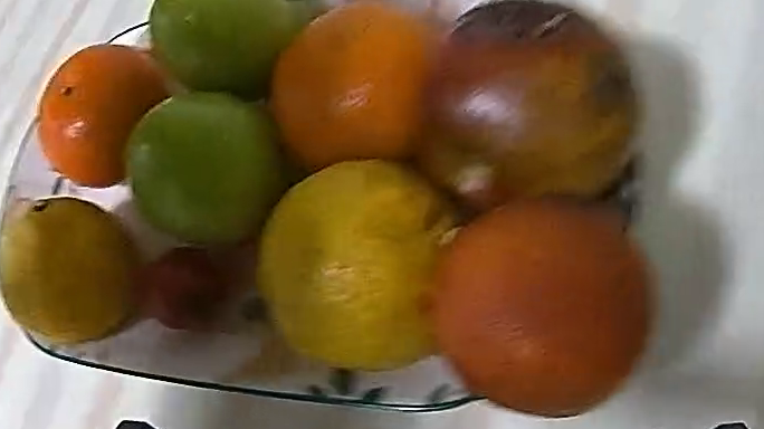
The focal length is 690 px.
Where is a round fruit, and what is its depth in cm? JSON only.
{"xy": [543, 293], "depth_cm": 14.8}
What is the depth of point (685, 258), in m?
0.218
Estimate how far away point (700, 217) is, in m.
0.221
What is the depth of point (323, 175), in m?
0.192
